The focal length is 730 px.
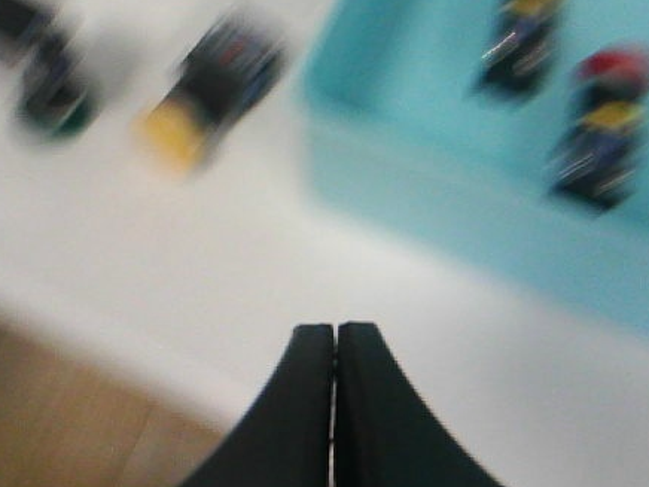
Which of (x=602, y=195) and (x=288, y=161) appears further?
(x=288, y=161)

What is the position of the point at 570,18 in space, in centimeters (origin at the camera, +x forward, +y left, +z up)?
(41.7, -14.4, 13.1)

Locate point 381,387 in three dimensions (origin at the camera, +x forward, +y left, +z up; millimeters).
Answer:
(93, -7, -18)

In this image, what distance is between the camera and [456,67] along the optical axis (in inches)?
15.84

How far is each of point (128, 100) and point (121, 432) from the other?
0.77 m

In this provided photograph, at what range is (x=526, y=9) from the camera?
0.38 metres

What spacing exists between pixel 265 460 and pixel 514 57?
0.33 meters

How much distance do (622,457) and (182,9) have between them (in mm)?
327

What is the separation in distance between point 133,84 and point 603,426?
293 mm

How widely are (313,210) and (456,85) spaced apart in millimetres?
111

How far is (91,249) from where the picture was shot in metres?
0.36

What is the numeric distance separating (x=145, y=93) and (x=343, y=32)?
0.416 ft

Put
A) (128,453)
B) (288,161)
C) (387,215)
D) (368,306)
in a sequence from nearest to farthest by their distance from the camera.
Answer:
(387,215)
(368,306)
(288,161)
(128,453)

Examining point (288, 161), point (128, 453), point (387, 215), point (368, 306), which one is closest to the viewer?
point (387, 215)

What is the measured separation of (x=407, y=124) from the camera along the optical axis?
38.8 cm

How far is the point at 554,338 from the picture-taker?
35.3cm

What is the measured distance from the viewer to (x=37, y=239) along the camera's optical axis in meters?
0.36

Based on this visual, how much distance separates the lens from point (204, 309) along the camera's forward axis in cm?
35.2

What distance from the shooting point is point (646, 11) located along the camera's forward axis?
0.42 meters

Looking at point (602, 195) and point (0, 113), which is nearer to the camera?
point (602, 195)

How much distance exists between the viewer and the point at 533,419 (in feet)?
1.11

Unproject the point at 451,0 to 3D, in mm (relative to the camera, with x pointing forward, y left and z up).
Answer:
(417, -74, 141)

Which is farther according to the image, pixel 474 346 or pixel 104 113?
pixel 104 113
